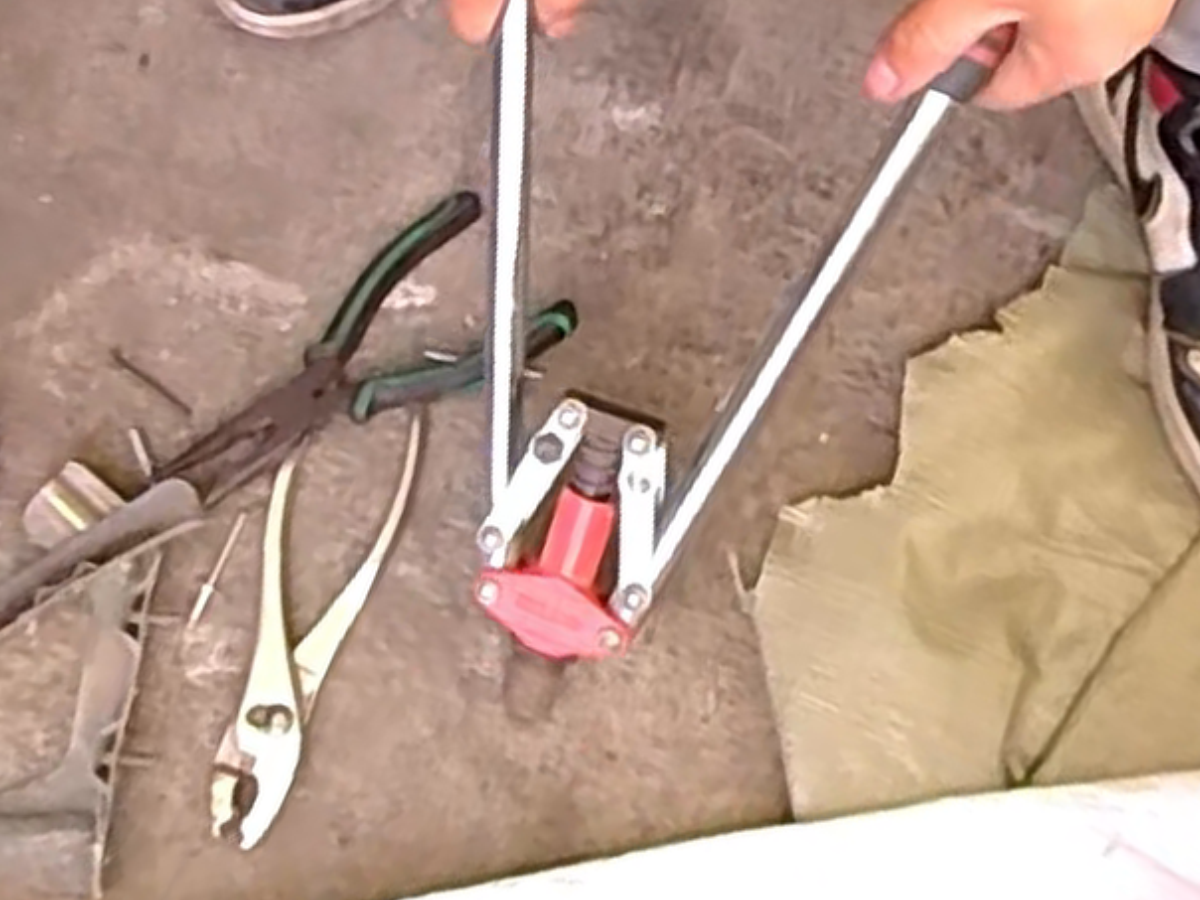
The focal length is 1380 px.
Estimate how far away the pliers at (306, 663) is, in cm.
57.3
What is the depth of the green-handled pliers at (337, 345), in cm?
61.5
